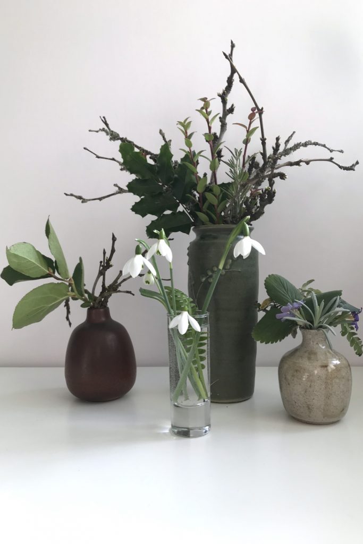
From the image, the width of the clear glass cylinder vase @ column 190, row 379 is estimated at 3.8 cm.
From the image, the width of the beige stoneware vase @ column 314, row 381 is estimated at 7.1 cm.
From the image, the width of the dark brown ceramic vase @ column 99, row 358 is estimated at 7.5 cm.
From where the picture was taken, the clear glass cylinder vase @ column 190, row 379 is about 70.1 cm away.
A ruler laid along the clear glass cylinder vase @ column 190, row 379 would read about 11.9 cm.
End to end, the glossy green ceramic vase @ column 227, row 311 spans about 19.2 cm.
